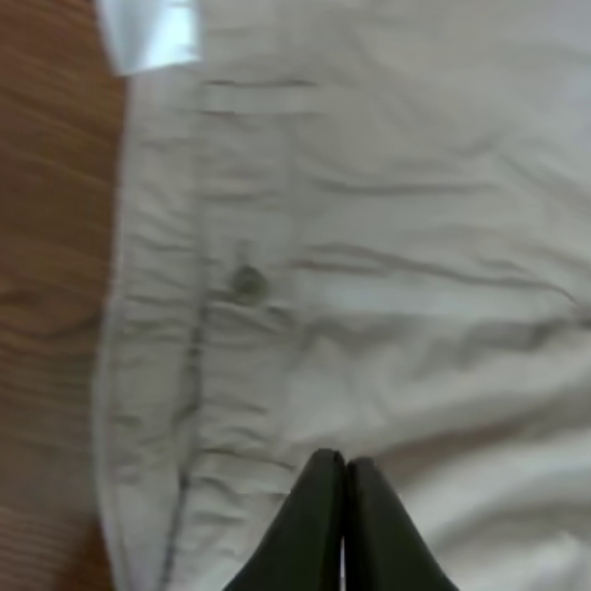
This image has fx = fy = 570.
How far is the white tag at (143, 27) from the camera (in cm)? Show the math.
Real size ≈ 4.4 cm
Endpoints: (102, 36), (197, 16)
Size in the image = sqrt((197 - 102)^2 + (36 - 16)^2) = 97 px
Depth = focal length * real size / size in the image = 570 * 4.4 / 97 = 25.9 cm
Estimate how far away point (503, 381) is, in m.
0.305
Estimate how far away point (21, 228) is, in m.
0.271
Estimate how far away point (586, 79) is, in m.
0.275
